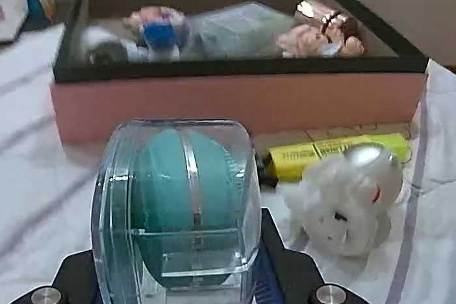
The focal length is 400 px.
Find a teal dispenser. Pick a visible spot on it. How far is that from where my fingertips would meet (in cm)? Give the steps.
Where the fingertips would meet: pixel (182, 221), depth ≈ 13.1 cm
Teal dispenser: pixel (177, 206), depth ≈ 8.2 cm
Ahead = object depth − fingertip depth = 8.2 − 13.1 = -4.9 cm
Right of the fingertips ≈ -0.1 cm
Down from the fingertips ≈ -1.6 cm
Straight-line distance = √(ahead² + right² + down²) = √((-4.9)² + (-0.1)² + (-1.6)²) = 5.2 cm
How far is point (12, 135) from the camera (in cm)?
26.6
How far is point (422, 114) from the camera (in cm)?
30.0
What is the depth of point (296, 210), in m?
0.20
